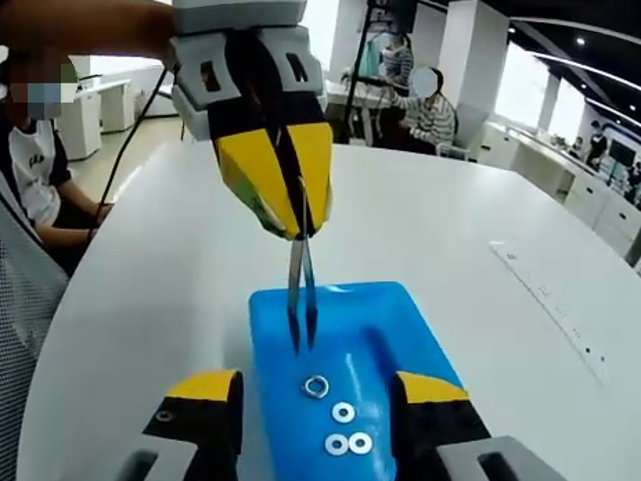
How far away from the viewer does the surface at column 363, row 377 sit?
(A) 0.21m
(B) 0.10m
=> A
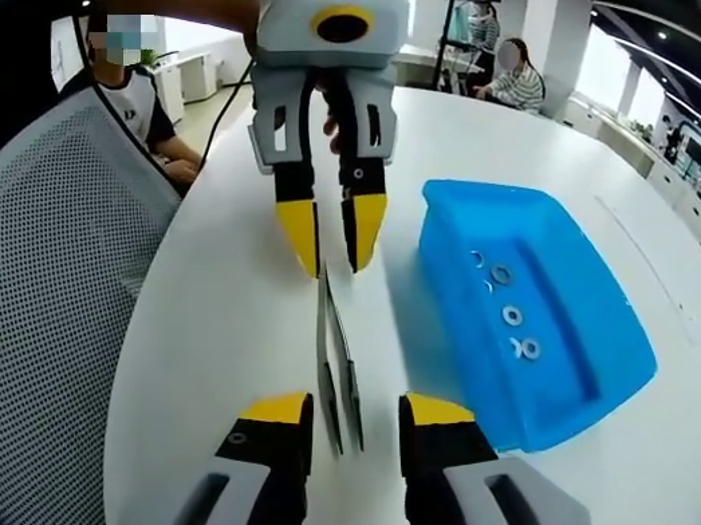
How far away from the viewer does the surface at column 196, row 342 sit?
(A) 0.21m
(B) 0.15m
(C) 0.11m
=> B
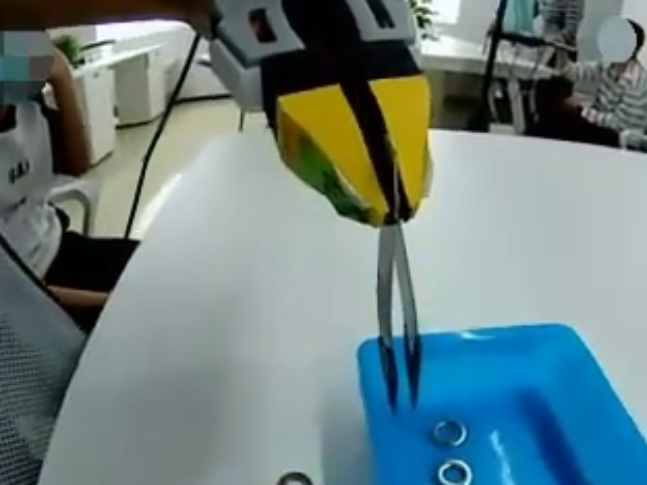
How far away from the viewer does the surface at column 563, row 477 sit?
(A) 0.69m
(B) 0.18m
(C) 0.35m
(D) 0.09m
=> B
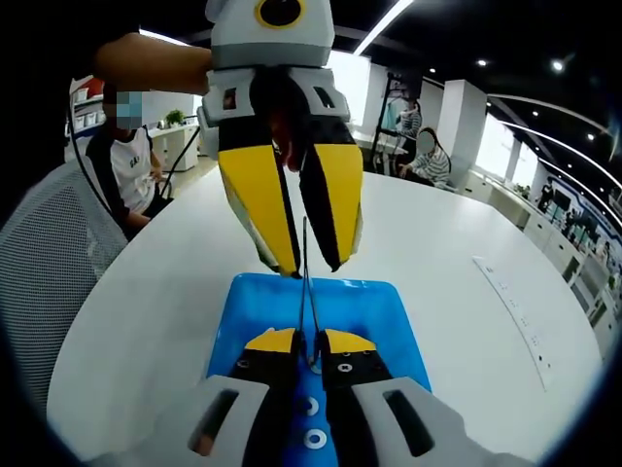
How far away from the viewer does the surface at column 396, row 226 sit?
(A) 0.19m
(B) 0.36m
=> B
